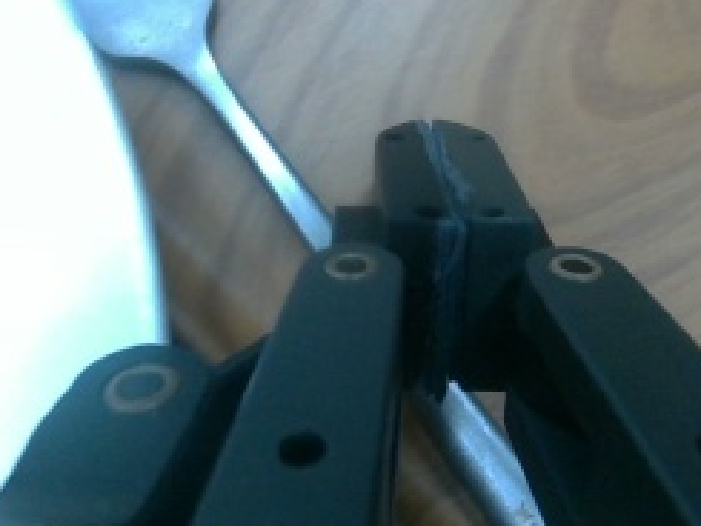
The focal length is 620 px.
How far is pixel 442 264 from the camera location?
82 millimetres

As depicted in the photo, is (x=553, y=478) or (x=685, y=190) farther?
(x=685, y=190)

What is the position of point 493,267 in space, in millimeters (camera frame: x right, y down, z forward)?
(19, 1, 82)

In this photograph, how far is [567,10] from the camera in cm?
11.3

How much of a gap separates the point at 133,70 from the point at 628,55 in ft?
0.30

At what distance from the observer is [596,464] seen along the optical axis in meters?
0.06

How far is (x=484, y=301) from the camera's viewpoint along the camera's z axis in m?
0.08

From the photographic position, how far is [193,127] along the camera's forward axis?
4.19 inches

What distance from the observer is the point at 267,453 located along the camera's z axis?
5.4 cm

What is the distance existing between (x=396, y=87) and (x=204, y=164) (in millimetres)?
36

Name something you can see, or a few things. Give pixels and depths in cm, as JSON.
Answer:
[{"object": "fork", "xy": [155, 10], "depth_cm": 10.5}]

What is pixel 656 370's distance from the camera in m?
0.06

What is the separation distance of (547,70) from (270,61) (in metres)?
0.05

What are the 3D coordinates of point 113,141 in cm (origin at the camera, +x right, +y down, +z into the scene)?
(-2.9, -1.5, 7.6)

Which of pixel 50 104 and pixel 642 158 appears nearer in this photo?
pixel 50 104

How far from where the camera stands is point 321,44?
109 millimetres

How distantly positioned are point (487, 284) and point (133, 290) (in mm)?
45

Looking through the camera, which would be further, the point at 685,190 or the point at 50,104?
the point at 685,190
